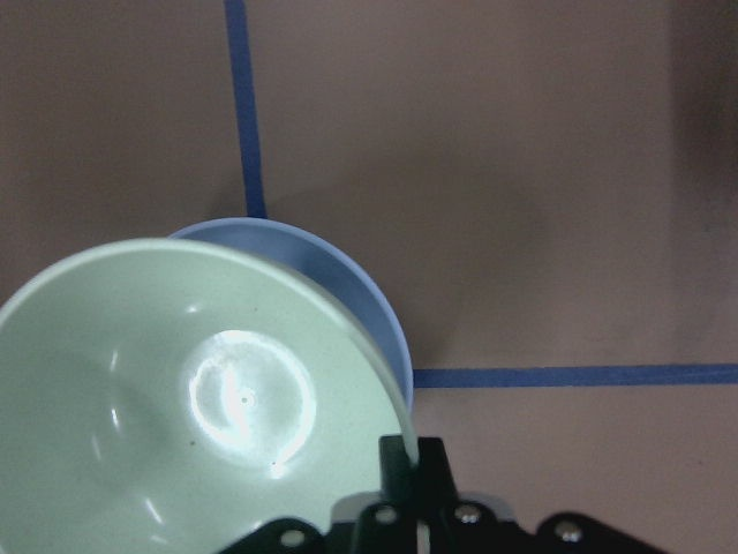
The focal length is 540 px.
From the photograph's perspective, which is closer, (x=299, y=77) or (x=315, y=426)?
(x=315, y=426)

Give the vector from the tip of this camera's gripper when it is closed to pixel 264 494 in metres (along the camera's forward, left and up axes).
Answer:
(0.010, 0.046, -0.011)

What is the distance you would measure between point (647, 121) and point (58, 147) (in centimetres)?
28.3

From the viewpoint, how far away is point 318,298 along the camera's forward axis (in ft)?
0.425

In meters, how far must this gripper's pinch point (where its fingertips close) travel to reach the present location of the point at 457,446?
0.119

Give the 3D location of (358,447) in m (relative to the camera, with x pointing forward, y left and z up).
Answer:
(0.160, 0.004, -0.051)

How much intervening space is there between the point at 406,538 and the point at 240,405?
0.086 m

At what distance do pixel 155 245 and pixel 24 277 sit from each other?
0.708 ft

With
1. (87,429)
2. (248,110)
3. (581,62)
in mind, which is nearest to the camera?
(87,429)

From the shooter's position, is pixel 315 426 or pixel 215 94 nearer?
pixel 315 426

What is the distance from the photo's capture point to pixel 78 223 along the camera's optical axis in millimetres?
280

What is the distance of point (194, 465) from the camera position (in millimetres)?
170

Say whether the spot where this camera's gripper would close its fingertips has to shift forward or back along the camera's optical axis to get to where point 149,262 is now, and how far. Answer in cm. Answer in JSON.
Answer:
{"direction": "back", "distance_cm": 2.8}

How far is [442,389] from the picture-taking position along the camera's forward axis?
0.876 ft

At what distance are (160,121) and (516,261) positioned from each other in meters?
0.185

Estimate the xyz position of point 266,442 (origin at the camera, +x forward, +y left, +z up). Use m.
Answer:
(0.175, 0.034, -0.054)

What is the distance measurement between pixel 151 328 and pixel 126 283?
21mm

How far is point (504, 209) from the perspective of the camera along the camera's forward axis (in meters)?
0.247

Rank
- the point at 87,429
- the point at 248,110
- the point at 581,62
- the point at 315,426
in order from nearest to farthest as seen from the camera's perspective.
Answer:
the point at 87,429, the point at 315,426, the point at 581,62, the point at 248,110

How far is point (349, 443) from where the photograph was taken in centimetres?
16.1

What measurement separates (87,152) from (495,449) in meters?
0.255

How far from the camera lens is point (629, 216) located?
0.240m

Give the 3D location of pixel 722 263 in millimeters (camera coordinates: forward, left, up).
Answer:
(237, -156, 6)

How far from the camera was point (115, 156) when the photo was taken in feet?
0.887

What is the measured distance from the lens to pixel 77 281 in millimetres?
130

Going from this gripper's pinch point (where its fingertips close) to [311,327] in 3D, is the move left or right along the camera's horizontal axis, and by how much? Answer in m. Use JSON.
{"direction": "left", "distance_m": 0.029}

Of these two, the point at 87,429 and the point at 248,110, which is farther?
the point at 248,110
